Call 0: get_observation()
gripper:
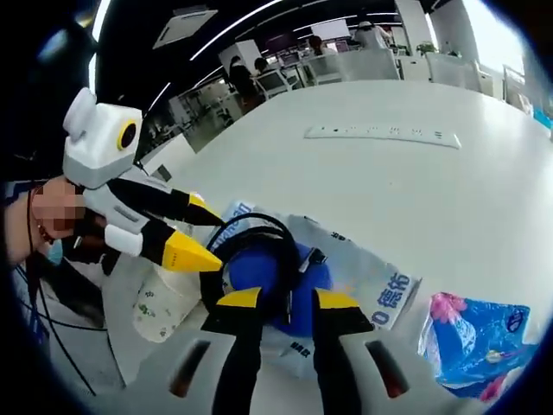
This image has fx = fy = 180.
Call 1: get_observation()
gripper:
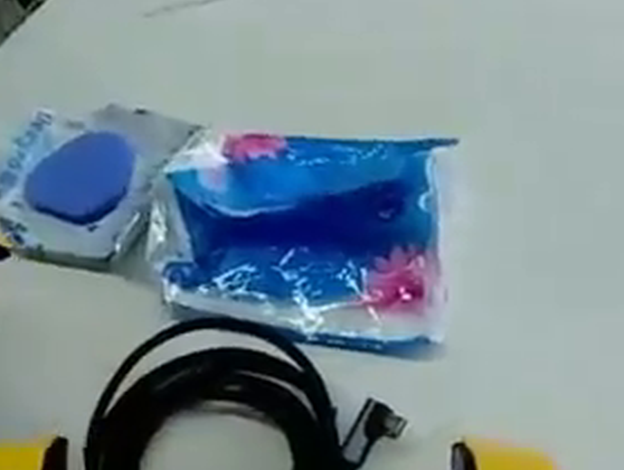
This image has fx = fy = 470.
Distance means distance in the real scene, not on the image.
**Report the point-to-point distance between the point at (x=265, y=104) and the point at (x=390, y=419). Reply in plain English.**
It comes to 219 mm.

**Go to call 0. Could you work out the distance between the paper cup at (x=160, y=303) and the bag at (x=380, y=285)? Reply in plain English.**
About 190 mm apart.

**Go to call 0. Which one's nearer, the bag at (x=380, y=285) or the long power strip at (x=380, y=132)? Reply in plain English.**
It looks like the bag is nearer.

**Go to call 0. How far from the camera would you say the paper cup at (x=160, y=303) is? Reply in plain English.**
About 124 mm from the camera.

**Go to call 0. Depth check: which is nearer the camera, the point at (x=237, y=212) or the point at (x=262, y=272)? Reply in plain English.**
It's the point at (x=262, y=272).

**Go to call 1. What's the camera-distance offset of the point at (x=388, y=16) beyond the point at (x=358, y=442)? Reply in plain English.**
About 179 mm.

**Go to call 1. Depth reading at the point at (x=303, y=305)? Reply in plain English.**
Its depth is about 198 mm.

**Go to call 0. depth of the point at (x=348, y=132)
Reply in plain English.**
Its depth is about 303 mm.

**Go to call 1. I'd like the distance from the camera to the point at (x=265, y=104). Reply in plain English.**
About 302 mm.

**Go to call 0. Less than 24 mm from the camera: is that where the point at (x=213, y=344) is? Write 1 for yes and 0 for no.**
0

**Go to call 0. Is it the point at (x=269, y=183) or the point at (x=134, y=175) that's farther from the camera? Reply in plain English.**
The point at (x=269, y=183), I'd say.

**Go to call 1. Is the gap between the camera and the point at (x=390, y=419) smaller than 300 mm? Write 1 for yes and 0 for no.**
1

